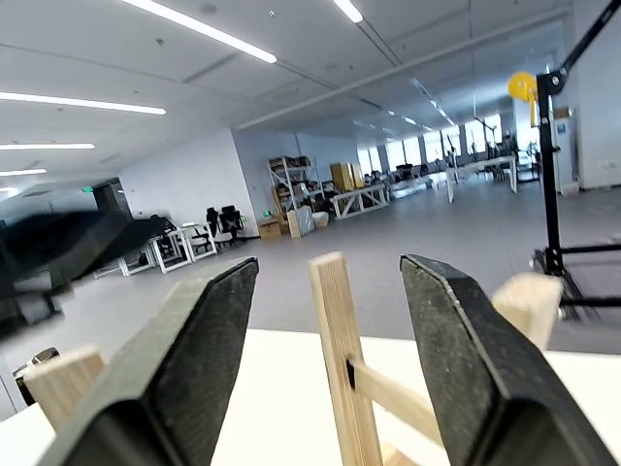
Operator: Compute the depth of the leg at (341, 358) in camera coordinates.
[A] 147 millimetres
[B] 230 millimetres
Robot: B
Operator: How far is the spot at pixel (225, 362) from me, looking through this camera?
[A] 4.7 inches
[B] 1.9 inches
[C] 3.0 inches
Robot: C
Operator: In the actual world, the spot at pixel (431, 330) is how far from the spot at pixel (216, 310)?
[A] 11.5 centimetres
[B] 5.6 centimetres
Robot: B
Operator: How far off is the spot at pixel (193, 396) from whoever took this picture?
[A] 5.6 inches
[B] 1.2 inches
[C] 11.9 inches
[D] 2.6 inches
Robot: D
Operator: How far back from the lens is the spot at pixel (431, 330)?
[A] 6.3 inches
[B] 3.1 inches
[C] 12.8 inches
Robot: B
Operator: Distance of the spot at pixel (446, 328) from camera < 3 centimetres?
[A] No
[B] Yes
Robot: A
